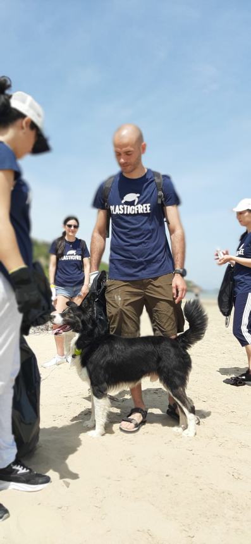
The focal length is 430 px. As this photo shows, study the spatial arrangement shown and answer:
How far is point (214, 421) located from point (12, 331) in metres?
2.56

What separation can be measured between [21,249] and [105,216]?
1.76m

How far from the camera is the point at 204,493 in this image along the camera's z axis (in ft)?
9.50

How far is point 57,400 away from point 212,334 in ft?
17.4

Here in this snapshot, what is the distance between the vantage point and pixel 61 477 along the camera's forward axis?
9.84 ft

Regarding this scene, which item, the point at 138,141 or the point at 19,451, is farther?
the point at 138,141

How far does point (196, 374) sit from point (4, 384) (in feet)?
13.2

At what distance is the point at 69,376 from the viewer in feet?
19.5

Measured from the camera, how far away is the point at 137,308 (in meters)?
4.17

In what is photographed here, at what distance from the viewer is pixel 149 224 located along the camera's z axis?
395 centimetres

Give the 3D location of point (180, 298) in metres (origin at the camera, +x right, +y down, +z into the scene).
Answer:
(0.50, 0.24, 3.89)

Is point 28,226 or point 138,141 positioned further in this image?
point 138,141

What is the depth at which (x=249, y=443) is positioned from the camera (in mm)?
3732

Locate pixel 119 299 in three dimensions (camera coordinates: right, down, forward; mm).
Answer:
(-60, 260, 4070)

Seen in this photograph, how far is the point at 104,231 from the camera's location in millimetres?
4285

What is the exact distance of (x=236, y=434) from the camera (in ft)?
12.8

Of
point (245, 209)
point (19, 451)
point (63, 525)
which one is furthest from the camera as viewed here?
point (245, 209)

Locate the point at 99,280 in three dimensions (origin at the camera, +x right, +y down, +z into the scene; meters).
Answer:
(-0.26, 0.09, 4.38)

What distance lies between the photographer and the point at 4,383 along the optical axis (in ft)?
8.25

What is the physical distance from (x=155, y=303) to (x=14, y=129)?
2167mm

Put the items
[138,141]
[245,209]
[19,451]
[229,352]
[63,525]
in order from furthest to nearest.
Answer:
1. [229,352]
2. [245,209]
3. [138,141]
4. [19,451]
5. [63,525]

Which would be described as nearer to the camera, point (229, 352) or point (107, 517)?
point (107, 517)

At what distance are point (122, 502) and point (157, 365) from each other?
136cm
